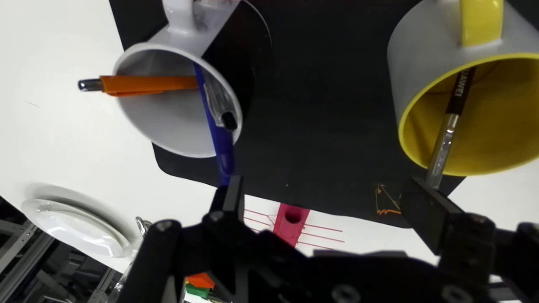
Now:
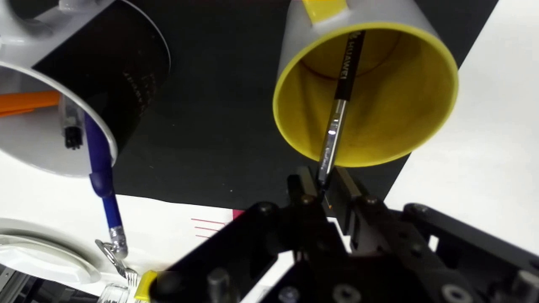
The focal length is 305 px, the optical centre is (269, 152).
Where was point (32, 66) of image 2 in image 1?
[201, 56]
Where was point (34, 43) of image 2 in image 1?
[196, 35]
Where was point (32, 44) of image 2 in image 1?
[195, 36]
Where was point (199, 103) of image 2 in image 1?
[283, 101]
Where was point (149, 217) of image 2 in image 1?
[197, 201]
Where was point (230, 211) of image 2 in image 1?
[278, 204]
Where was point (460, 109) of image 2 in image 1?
hidden
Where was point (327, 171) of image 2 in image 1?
[440, 178]
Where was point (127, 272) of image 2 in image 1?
hidden
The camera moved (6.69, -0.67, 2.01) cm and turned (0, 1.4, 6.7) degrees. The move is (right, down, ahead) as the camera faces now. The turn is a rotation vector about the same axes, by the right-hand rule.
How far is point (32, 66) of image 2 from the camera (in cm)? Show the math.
Match in image 1: (201, 56)
Lens distortion: small
Without the rotation = (201, 56) rotated by (0, -1.4, -6.7) degrees = (182, 64)
Shift in x = 182 − 32 = 150 px
Pixels from centre = 182 − 269 = -87 px
Depth = (focal length × move right − pixels from centre × move ahead) ÷ shift = (305 × 6.69 − (-87) × 2.01) ÷ 150 = (2040.45 − (-174.87)) ÷ 150 = 2215.32 ÷ 150 = 14.8 cm
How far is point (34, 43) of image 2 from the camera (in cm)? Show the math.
Match in image 1: (196, 35)
Lens distortion: small
Without the rotation = (196, 35) rotated by (0, -1.4, -6.7) degrees = (175, 44)
Shift in x = 175 − 34 = 141 px
Pixels from centre = 175 − 269 = -94 px
Depth = (focal length × move right − pixels from centre × move ahead) ÷ shift = (305 × 6.69 − (-94) × 2.01) ÷ 141 = (2040.45 − (-188.94)) ÷ 141 = 2229.39 ÷ 141 = 15.8 cm
